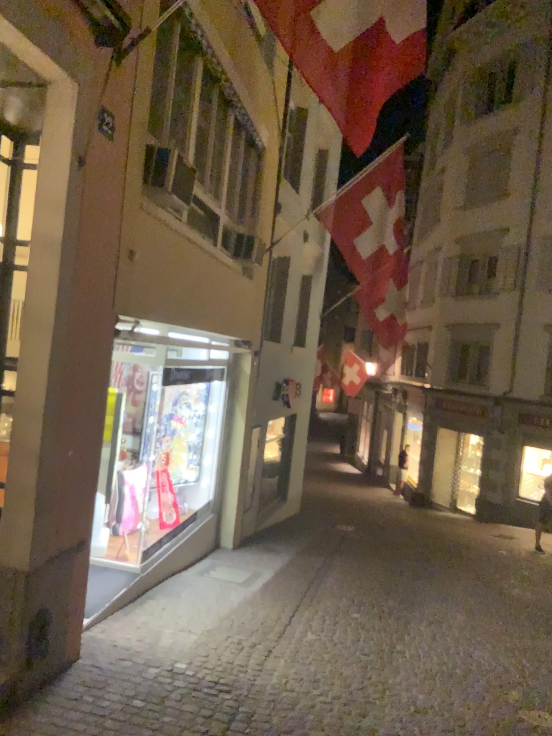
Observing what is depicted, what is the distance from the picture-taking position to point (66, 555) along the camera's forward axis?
12.7ft

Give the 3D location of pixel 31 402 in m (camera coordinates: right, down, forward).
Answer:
(-1.41, 0.25, 3.56)

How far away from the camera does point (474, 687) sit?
4426 millimetres

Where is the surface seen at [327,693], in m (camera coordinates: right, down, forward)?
(0.35, 2.22, 4.11)

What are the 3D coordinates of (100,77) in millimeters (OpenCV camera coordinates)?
(-1031, -1670, 3650)

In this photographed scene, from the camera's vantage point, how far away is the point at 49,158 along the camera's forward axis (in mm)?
3551

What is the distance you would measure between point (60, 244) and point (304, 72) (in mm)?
1745

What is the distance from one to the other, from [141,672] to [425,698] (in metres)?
1.92

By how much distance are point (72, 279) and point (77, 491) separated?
52.9 inches

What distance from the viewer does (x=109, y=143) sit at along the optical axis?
386 centimetres

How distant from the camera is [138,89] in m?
4.19

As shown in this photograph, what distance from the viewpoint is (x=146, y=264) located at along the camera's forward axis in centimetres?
474

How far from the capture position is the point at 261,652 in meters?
4.65

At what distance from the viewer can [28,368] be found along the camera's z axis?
357 centimetres

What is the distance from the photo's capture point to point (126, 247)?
176 inches
